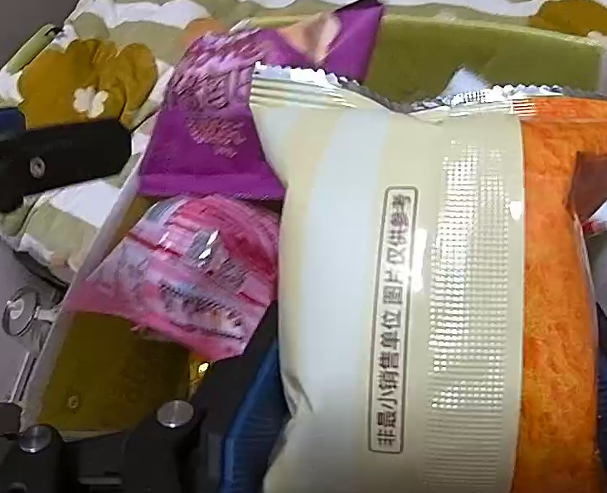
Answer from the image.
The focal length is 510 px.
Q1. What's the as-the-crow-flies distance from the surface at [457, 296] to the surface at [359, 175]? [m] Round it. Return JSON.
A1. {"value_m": 0.03}

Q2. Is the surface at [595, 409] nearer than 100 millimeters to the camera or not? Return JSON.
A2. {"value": true}

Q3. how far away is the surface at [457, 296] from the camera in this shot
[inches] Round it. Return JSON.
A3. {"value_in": 3}

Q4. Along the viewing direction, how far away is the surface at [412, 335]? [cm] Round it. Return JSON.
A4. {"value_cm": 8}

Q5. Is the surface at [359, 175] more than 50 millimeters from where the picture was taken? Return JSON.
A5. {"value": true}

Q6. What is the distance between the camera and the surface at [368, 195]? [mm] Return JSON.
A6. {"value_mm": 94}

